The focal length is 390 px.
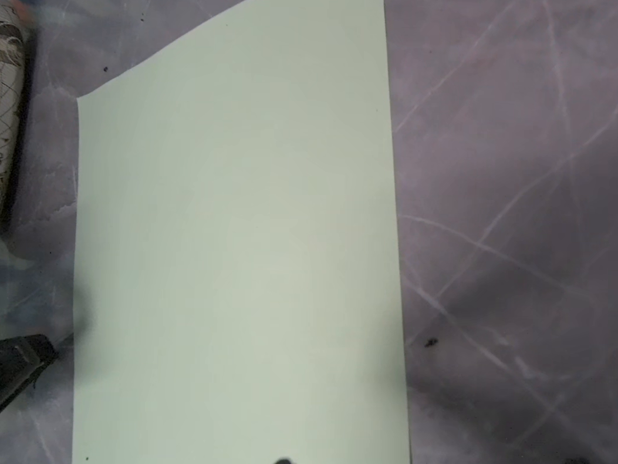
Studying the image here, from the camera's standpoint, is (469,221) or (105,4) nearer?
(469,221)

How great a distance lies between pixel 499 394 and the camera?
0.095 metres

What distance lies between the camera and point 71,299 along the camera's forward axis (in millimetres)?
262

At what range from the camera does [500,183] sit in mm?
101

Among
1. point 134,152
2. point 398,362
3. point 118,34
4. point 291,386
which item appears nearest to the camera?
point 398,362

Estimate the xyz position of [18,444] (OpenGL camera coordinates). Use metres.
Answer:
(-0.166, -0.120, -0.288)

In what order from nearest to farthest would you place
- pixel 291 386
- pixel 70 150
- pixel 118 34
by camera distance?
pixel 291 386
pixel 118 34
pixel 70 150

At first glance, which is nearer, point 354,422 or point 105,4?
point 354,422

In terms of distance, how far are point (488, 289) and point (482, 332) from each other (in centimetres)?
1.1

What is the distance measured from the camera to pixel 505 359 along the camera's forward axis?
95mm

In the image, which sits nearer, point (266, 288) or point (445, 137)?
point (445, 137)

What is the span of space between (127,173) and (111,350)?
3.27 inches

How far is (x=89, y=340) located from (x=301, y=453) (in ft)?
0.499

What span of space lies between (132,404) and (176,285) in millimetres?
60

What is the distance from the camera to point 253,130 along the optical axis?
172 mm

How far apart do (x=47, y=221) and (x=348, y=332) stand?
23.7 centimetres

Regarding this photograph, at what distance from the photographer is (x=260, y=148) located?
168 millimetres

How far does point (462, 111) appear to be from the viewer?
0.366ft

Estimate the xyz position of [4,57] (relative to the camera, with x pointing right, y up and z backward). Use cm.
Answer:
(-18.4, 10.2, -32.3)

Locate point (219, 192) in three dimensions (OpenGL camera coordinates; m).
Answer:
(-0.034, 0.015, -0.183)

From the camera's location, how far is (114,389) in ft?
0.726

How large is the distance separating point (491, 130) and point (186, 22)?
0.165m

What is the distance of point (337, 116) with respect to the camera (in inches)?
5.61
